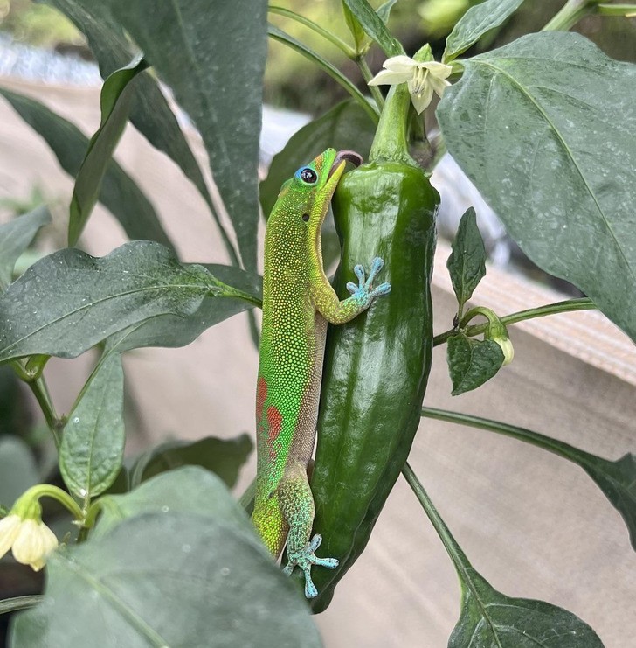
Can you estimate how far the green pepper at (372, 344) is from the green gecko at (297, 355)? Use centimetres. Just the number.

3

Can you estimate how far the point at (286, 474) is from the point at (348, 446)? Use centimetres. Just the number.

3

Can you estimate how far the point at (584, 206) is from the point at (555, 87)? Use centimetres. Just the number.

2

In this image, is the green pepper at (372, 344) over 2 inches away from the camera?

Yes.

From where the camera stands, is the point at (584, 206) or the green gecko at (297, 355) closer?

point at (584, 206)

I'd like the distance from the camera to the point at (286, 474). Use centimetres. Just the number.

16

